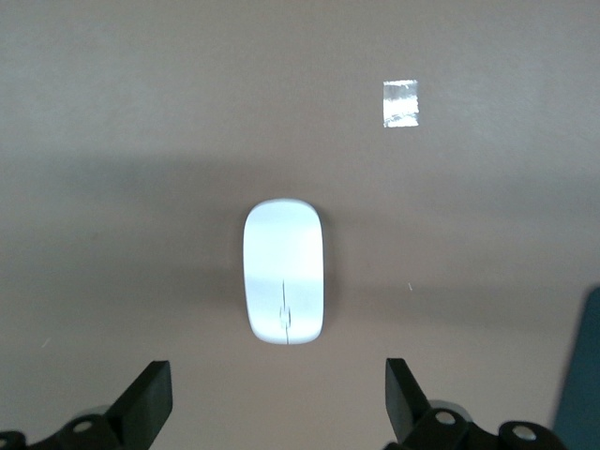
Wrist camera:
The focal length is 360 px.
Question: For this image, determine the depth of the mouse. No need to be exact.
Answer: about 273 millimeters

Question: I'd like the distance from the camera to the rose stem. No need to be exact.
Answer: not in frame

